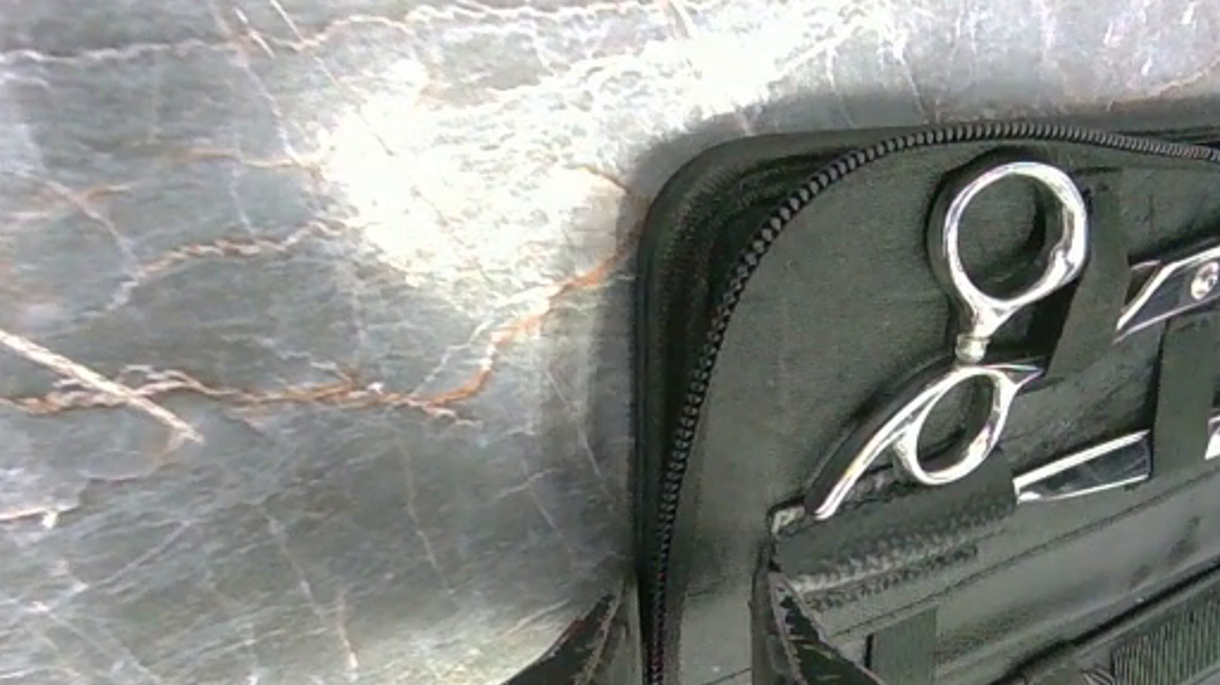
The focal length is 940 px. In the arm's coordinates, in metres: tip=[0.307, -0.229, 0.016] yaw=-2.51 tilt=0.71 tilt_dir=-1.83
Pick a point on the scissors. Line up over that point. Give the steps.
Scissors: pixel (1173, 285)
Where the gripper would land: (690, 593)
Offset right in the picture ≈ 0.113 m
Offset up in the picture ≈ 0.034 m
Picture right, in the arm's axes = (cos(yaw), sin(yaw)) = (cos(-2.51), sin(-2.51)) = (-0.807, -0.590)
Picture up, in the arm's axes = (-sin(yaw), cos(yaw)) = (0.590, -0.807)
Move = offset right × picture right + offset up × picture up = 0.113 × (-0.807, -0.590) + 0.034 × (0.590, -0.807) = (-0.071, -0.094) m
Goal = tip + move = (0.307, -0.229) + (-0.071, -0.094) = (0.236, -0.323) m
Distance to move = √((-0.071)² + (-0.094)²) = 0.118 m
Already lined up (within 0.02 m)? 0.118 ≥ 0.02, so no
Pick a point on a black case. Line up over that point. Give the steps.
Black case: pixel (1108, 633)
Where the gripper would land: (690, 593)
Offset right in the picture ≈ 0.128 m
Offset up in the picture ≈ -0.060 m
Picture right, in the arm's axes = (cos(yaw), sin(yaw)) = (cos(-2.51), sin(-2.51)) = (-0.807, -0.590)
Picture up, in the arm's axes = (-sin(yaw), cos(yaw)) = (0.590, -0.807)
Move = offset right × picture right + offset up × picture up = 0.128 × (-0.807, -0.590) + (-0.060) × (0.590, -0.807) = (-0.139, -0.027) m
Goal = tip + move = (0.307, -0.229) + (-0.139, -0.027) = (0.168, -0.256) m
Distance to move = √((-0.139)² + (-0.027)²) = 0.142 m
Already lined up (within 0.02 m)? 0.142 ≥ 0.02, so no
